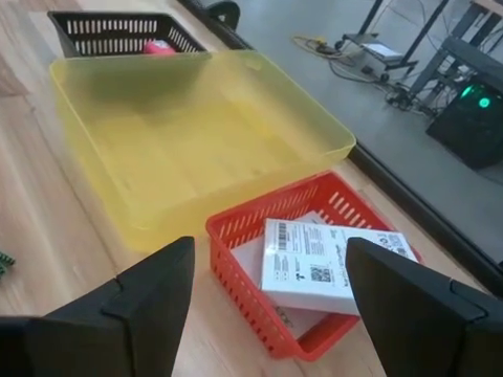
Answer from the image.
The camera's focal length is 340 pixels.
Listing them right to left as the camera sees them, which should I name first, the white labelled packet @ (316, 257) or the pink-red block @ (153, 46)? the white labelled packet
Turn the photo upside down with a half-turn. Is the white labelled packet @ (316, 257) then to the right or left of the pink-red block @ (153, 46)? left
